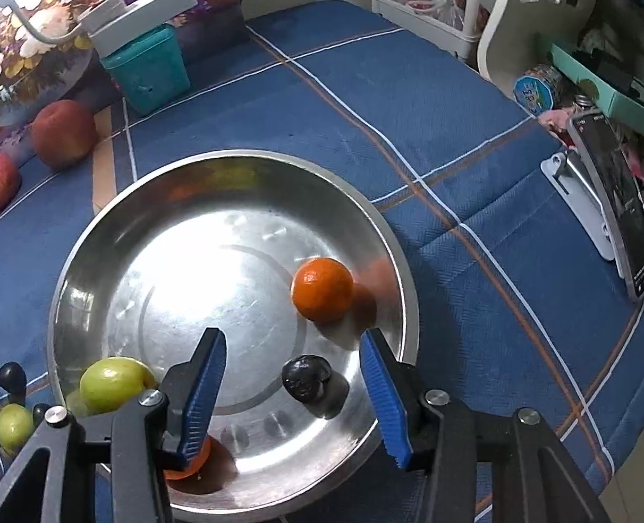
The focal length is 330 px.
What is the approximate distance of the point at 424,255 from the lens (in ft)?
0.693

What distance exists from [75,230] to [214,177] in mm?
141

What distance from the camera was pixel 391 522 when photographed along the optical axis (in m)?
0.138

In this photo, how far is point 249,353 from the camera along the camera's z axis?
18.8 cm

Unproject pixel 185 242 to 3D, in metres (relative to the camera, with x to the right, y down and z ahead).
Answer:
(-0.098, -0.013, 0.221)

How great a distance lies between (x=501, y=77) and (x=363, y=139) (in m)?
0.239

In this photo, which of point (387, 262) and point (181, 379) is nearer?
point (181, 379)

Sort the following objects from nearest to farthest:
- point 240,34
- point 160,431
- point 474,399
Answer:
point 160,431 < point 474,399 < point 240,34

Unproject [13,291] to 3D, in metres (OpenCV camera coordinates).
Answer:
(-0.288, 0.031, 0.202)

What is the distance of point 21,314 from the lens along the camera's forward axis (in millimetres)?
193

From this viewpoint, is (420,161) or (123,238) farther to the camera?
(420,161)

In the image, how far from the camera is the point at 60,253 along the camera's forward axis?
21.7 centimetres

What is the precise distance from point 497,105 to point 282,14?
1.143ft

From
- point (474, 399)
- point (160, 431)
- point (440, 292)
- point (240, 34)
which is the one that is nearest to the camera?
point (160, 431)

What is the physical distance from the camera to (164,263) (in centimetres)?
21.4

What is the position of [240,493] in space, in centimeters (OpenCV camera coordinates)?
(-3.9, 12.2, 13.5)

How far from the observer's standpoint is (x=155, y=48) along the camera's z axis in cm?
24.1

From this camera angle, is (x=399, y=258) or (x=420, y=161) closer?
(x=399, y=258)

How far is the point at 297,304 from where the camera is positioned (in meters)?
0.176

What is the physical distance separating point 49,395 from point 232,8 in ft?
1.515

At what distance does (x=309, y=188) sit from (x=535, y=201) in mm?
192

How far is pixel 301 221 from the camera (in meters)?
0.221

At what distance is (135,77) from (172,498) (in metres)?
0.355
